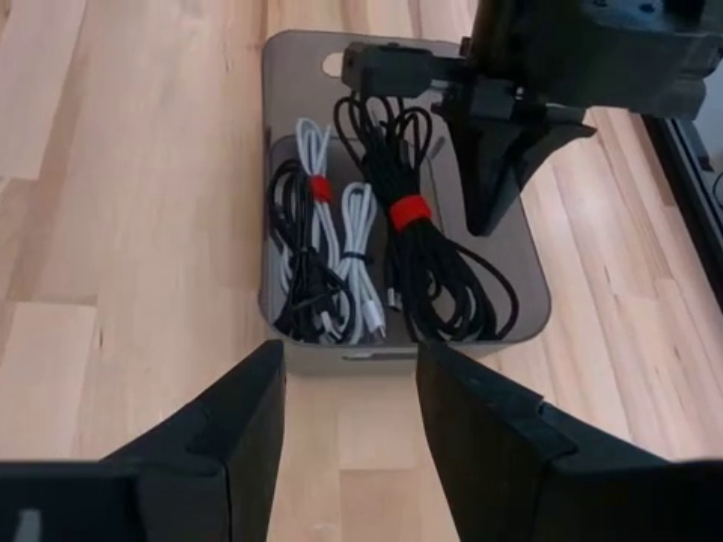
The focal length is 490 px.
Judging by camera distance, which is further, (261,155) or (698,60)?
(261,155)

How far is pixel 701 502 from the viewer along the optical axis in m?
0.042

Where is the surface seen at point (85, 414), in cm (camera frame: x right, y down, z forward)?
(-13.9, 7.2, 23.2)

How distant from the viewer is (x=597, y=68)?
0.222 meters

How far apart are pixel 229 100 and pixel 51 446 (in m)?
0.254

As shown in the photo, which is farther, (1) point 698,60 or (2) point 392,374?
(2) point 392,374

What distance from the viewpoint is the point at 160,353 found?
25.8 cm

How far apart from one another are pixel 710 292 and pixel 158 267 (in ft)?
1.460

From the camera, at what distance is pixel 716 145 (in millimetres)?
2258

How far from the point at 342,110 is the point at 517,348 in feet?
0.670

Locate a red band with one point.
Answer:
(408, 213)

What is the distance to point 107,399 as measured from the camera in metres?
0.239

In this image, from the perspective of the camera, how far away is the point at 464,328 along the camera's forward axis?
27.0 cm

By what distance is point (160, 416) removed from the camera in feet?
0.802

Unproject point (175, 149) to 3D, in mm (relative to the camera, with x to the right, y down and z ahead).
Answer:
(-125, -81, 317)

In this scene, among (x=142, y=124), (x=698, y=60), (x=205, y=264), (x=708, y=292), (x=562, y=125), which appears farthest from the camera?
(x=708, y=292)

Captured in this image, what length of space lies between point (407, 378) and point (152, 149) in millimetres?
221

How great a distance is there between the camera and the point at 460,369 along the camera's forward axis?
9.0cm
